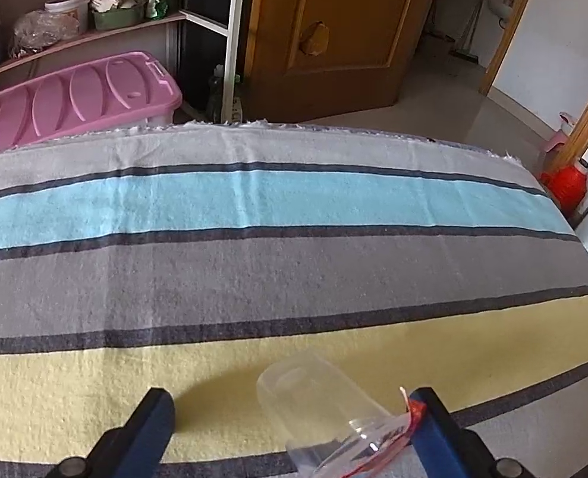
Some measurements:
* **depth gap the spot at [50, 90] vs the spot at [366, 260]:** 46.6 cm
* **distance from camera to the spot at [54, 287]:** 13.1 cm
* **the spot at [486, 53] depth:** 271.4 cm
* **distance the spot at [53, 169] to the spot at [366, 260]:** 18.4 cm
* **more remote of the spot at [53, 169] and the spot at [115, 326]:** the spot at [53, 169]
